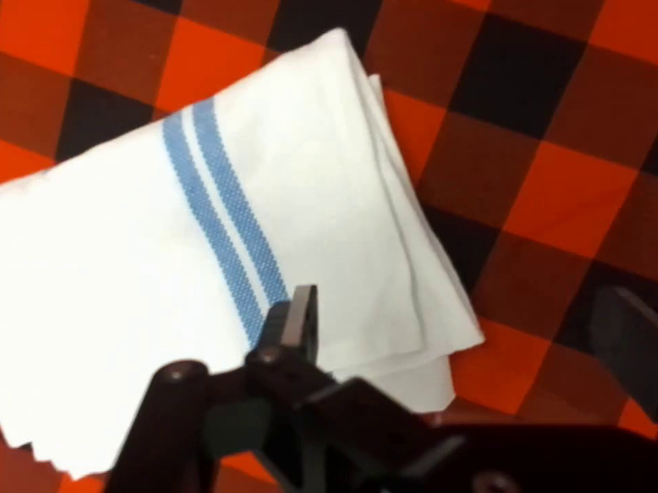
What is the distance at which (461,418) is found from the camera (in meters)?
0.23

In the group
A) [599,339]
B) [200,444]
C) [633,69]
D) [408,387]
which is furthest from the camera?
[408,387]

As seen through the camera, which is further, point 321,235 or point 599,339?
point 321,235

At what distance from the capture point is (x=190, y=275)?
0.754ft

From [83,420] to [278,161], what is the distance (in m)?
0.16

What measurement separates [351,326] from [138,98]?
0.462 ft

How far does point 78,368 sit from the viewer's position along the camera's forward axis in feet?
0.81

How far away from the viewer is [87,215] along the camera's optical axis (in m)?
0.23

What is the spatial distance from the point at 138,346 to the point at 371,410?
0.18 metres

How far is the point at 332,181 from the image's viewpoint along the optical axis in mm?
211

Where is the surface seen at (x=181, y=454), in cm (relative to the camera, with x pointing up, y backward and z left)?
(-3.5, -8.7, 2.5)

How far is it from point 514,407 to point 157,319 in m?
0.17

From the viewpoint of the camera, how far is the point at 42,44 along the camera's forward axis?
237mm

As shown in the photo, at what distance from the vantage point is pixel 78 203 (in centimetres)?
23.0

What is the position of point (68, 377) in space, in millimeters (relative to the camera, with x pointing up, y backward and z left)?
(-63, -251, 125)

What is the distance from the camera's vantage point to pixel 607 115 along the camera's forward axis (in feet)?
0.64

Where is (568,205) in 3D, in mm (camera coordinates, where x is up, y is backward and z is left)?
(17, -203, -99)

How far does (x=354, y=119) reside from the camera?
0.20 metres

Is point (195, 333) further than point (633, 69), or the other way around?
point (195, 333)

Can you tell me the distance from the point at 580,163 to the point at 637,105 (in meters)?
0.03

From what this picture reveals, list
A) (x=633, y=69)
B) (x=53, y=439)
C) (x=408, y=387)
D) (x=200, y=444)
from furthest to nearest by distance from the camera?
(x=53, y=439)
(x=408, y=387)
(x=633, y=69)
(x=200, y=444)

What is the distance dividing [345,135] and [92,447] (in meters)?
0.20

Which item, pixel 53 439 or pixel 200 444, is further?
pixel 53 439
